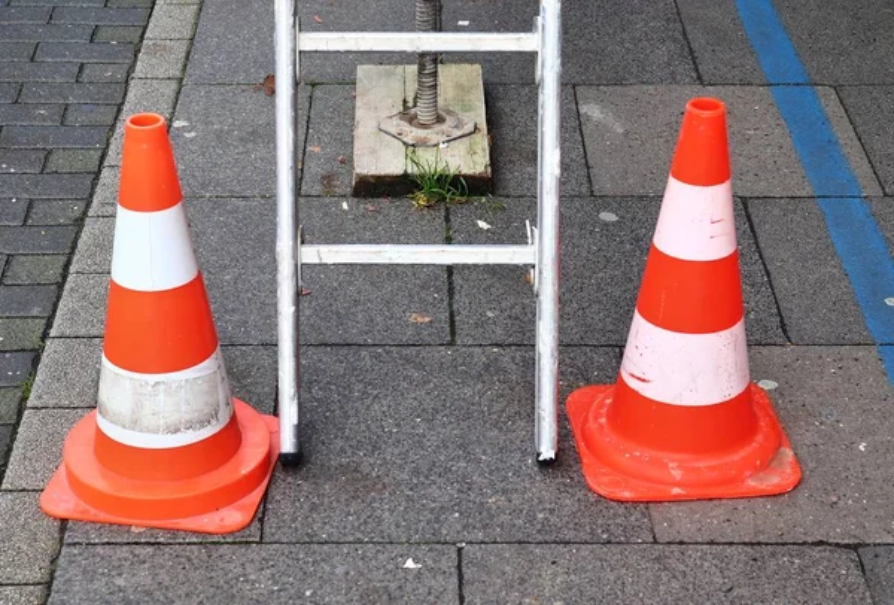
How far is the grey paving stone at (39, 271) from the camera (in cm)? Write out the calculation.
Endpoints: (5, 270), (63, 270)
Physical span ≈ 18.9 cm
Span in the image = 63 − 5 = 58 px
Focal length ≈ 1400 px
Distance from the camera = focal length × physical span ÷ span in the image = 1400 × 18.9 ÷ 58 = 456.2 cm
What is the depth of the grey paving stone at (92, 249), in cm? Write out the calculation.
Endpoints: (96, 217), (89, 273)
Physical span ≈ 18.4 cm
Span in the image = √((96 − 89)² + (273 − 217)²) = 56 px
Distance from the camera = focal length × physical span ÷ span in the image = 1400 × 18.4 ÷ 56 = 460.0 cm
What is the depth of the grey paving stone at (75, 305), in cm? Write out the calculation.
Endpoints: (78, 273), (78, 337)
Physical span ≈ 19.5 cm
Span in the image = 337 − 273 = 64 px
Distance from the camera = focal length × physical span ÷ span in the image = 1400 × 19.5 ÷ 64 = 426.6 cm
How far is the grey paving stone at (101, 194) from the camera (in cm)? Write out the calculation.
Endpoints: (108, 166), (99, 216)
Physical span ≈ 18.0 cm
Span in the image = √((108 − 99)² + (216 − 166)²) = 51 px
Distance from the camera = focal length × physical span ÷ span in the image = 1400 × 18.0 ÷ 51 = 494.1 cm
